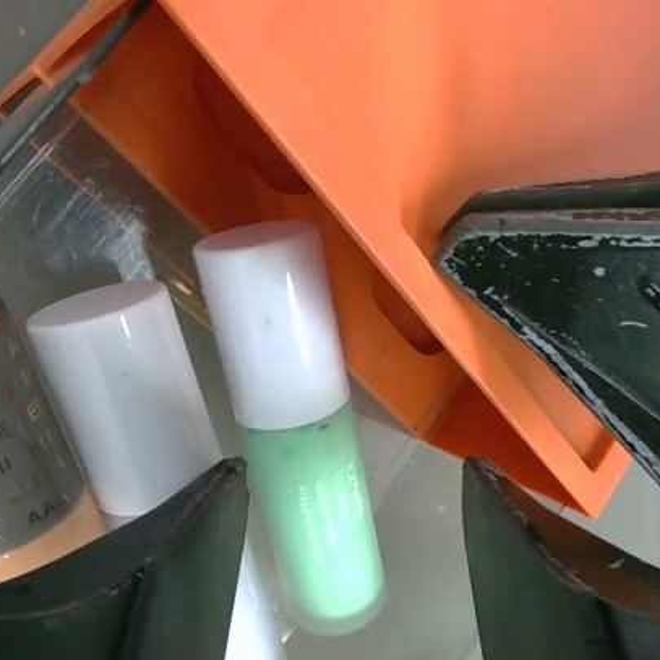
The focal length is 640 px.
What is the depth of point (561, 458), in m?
0.159
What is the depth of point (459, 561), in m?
0.384
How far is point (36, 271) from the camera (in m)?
0.212
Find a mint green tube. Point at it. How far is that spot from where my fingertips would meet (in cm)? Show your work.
Where the fingertips would meet: pixel (351, 471), depth ≈ 14.9 cm
Mint green tube: pixel (308, 469), depth ≈ 16.0 cm
Ahead = object depth - fingertip depth = 16.0 - 14.9 = 1.1 cm
Right of the fingertips ≈ -1.1 cm
Down from the fingertips ≈ 0.1 cm
Straight-line distance = √(ahead² + right² + down²) = √(1.1² + (-1.1)² + 0.1²) = 1.6 cm
